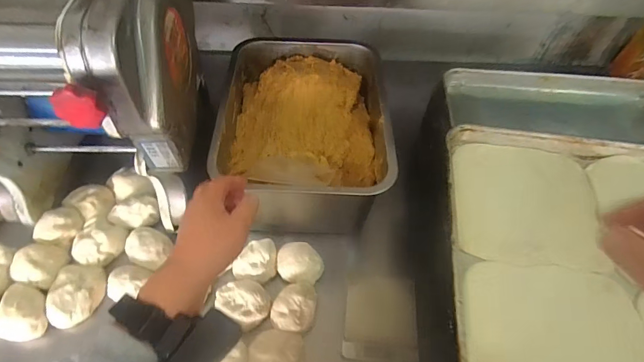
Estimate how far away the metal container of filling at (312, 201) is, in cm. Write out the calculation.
Endpoints: (302, 38), (302, 233)
True size ≈ 33.5 cm
Size in pixels = 233 − 38 = 195 px
Focal length ≈ 380 px
Distance from the camera = focal length × true size / size in pixels = 380 × 33.5 / 195 = 65.3 cm
